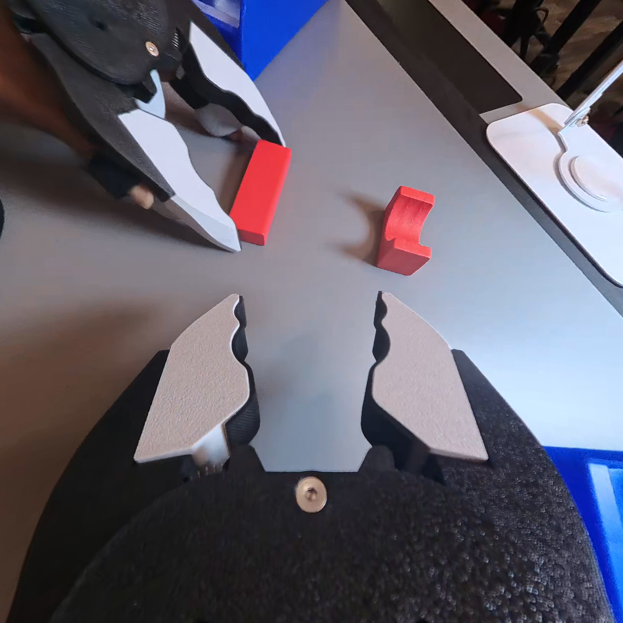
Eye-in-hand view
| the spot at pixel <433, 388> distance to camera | 7.5 centimeters. |
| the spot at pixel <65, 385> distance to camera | 15.2 centimeters. |
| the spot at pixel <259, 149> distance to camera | 21.5 centimeters. |
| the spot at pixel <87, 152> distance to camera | 14.2 centimeters. |
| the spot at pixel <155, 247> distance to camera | 18.9 centimeters. |
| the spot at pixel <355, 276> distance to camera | 20.8 centimeters. |
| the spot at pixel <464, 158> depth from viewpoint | 27.7 centimeters. |
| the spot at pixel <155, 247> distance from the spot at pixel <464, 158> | 31.1 centimeters. |
